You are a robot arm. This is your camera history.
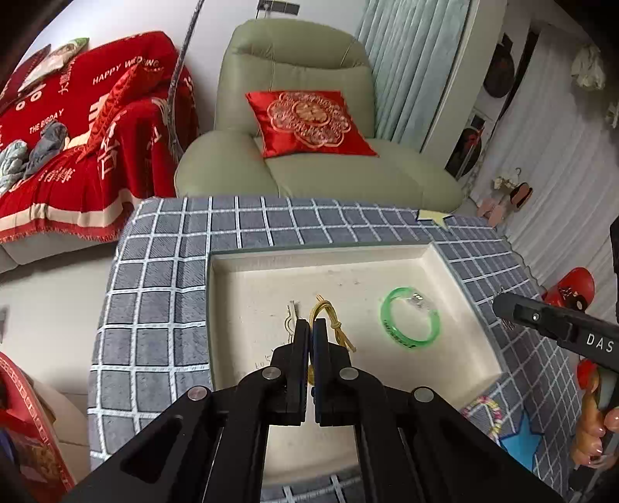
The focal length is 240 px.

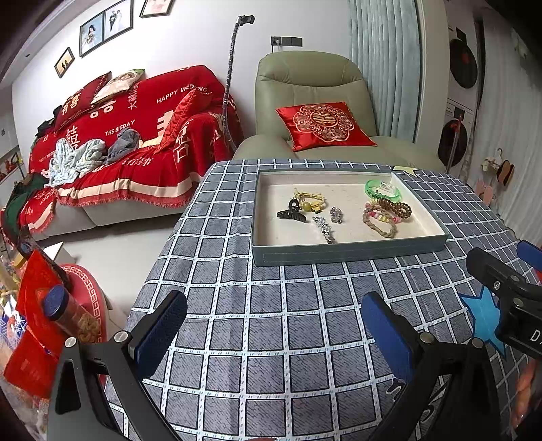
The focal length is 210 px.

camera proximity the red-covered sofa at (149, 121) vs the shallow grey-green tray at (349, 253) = shallow grey-green tray
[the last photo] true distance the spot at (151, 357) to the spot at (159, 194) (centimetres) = 102.7
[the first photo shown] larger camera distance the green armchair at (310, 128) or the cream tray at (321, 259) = green armchair
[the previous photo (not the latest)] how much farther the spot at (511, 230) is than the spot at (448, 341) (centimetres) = 144.9
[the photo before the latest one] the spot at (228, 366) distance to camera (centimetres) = 18.2
